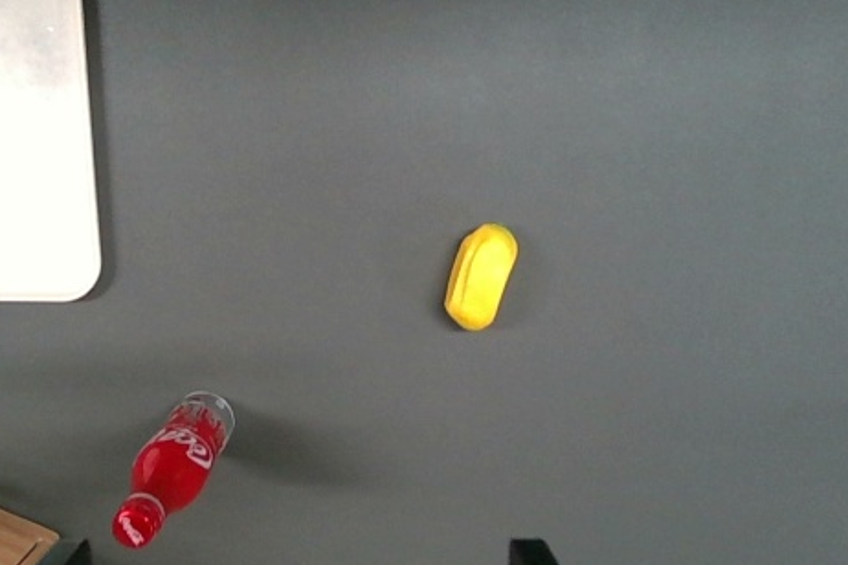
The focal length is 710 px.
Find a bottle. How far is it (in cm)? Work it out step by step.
Position in the image: (171, 466)
Endpoints: (140, 453), (202, 487)
Size in pixels = √((202 − 140)² + (487 − 453)²) = 71 px
Actual size ≈ 4.9 cm
Distance = focal length × actual size / size in pixels = 710 × 4.9 / 71 = 49.0 cm
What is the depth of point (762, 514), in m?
0.61
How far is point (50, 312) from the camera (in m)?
0.59
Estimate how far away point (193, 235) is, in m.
0.57
